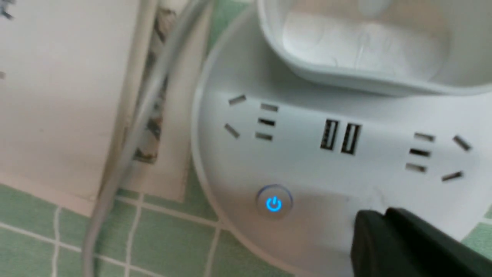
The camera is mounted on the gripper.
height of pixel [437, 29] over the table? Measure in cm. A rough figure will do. 2
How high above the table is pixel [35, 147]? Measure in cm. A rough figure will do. 3
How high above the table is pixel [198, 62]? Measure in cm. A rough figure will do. 0
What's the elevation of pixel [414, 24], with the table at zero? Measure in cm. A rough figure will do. 2
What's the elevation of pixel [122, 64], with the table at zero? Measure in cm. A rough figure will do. 3
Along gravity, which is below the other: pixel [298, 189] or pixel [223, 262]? pixel [223, 262]
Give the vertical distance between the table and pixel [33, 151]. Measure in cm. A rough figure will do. 3
